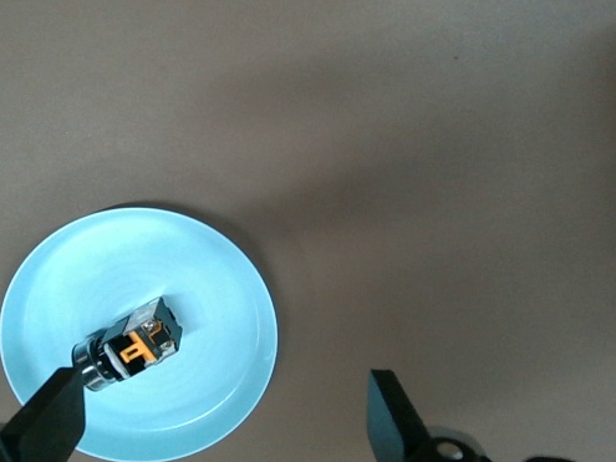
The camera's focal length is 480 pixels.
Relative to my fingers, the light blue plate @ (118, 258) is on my left.
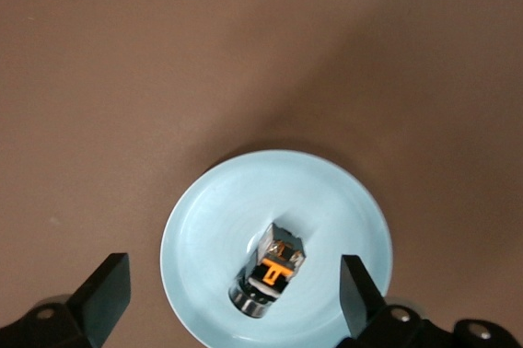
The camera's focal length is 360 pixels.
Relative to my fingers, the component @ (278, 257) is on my right.
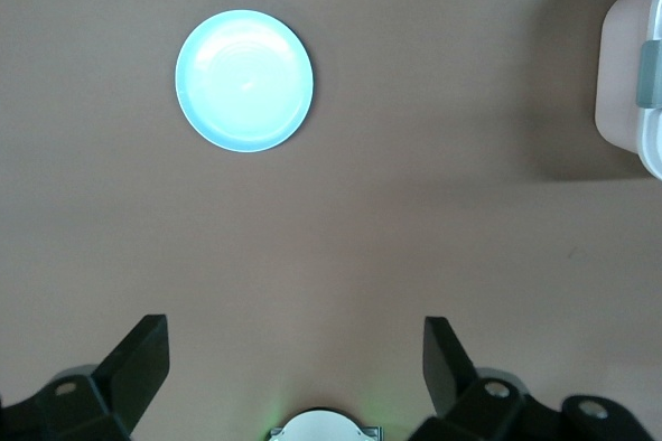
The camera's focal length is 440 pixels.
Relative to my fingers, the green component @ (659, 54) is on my right.
